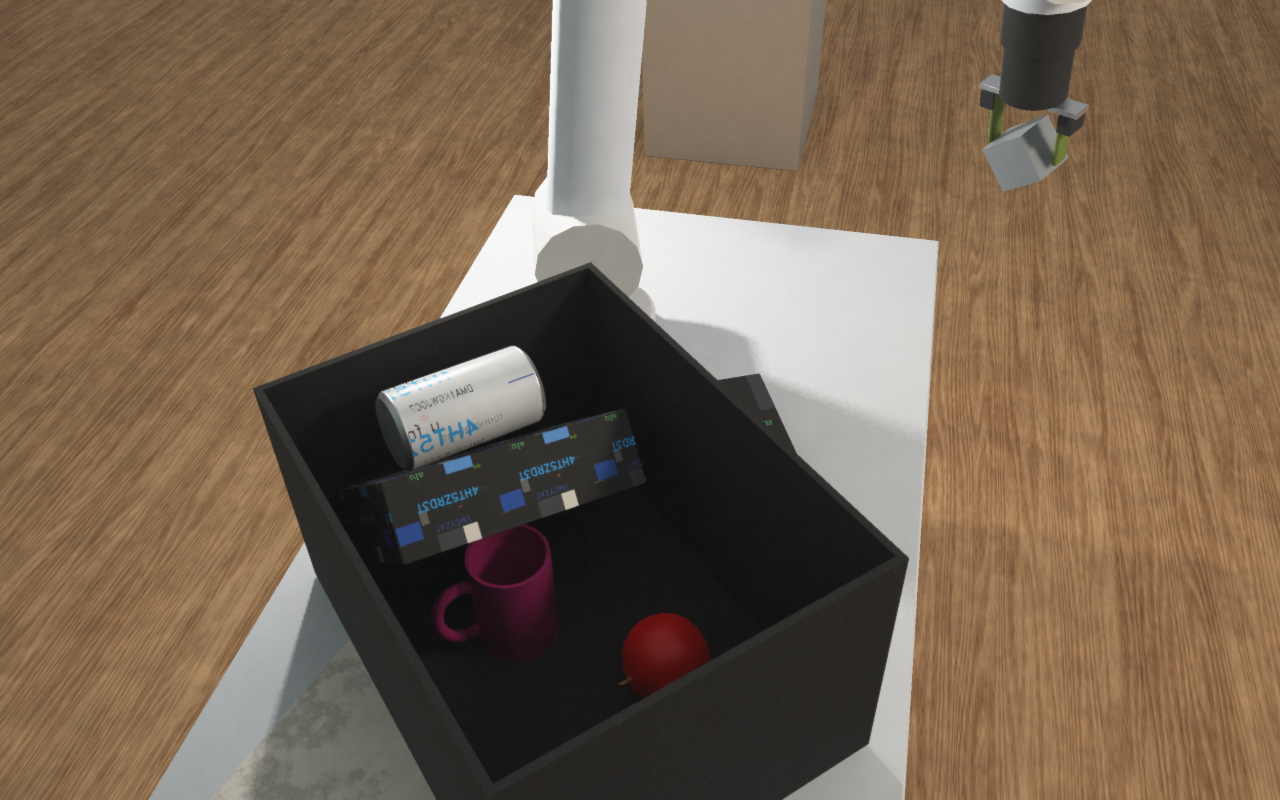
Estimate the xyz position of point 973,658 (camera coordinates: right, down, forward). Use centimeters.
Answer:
(51.4, 39.9, 169.8)

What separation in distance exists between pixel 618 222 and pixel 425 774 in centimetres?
55.1

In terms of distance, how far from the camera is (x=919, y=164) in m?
2.817

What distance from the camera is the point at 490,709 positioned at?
2.874 feet

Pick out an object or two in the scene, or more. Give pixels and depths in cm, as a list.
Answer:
- box [491, 489]: 83.0 cm
- can [460, 407]: 85.2 cm

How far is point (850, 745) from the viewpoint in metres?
0.830

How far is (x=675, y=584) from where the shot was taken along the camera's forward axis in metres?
0.966

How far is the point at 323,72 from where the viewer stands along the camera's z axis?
10.798ft

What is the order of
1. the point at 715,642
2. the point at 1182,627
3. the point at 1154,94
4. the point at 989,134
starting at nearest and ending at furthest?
the point at 715,642
the point at 989,134
the point at 1182,627
the point at 1154,94

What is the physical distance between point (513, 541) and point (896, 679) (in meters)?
0.332

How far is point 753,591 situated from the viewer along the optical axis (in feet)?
2.991

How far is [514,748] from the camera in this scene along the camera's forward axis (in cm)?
85.0

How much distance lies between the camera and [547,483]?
0.851 metres

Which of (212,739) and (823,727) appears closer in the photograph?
(823,727)

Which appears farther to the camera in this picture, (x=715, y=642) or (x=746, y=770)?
(x=715, y=642)

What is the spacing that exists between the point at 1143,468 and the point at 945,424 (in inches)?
13.94

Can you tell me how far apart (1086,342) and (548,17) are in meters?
2.098

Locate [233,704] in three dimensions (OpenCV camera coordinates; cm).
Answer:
(-32.9, 24.6, 89.1)
